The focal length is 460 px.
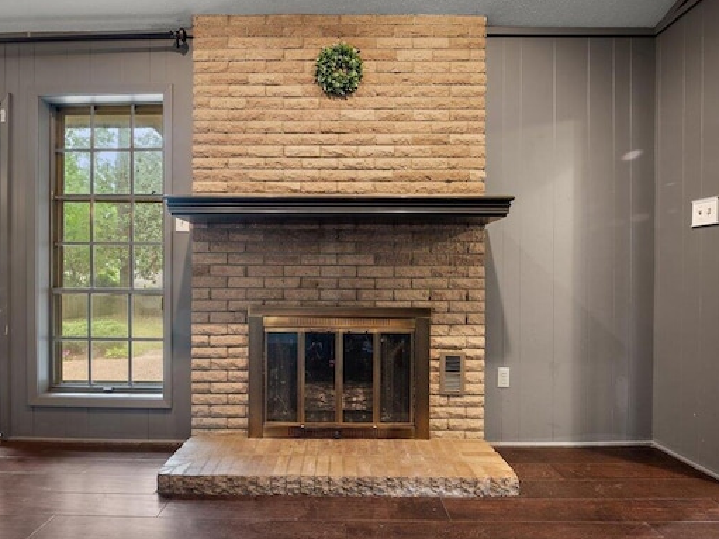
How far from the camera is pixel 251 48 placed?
2.73 m

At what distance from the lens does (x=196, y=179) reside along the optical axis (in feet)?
8.89

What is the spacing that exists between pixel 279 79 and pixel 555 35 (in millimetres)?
1680

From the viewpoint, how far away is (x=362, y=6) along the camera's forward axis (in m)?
2.70

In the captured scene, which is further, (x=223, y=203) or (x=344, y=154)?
(x=344, y=154)

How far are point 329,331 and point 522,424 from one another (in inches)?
51.6

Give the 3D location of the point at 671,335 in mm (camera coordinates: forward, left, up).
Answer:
(2749, -1781, -381)

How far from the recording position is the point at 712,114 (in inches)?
98.8

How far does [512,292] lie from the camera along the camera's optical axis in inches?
113

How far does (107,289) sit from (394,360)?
6.14ft

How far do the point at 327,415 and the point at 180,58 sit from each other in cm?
231

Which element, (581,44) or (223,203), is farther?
(581,44)

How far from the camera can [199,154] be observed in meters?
2.72

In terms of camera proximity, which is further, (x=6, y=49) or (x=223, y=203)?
(x=6, y=49)

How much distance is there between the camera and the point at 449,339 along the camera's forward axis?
2.73m

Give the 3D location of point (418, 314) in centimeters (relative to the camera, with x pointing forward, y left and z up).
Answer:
(270, -34, -26)

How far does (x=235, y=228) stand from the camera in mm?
2696

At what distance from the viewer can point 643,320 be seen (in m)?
2.90

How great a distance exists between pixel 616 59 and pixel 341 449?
9.25 feet

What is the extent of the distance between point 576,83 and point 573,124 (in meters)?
0.24

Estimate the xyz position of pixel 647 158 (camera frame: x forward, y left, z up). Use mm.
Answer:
(2919, -1735, 669)
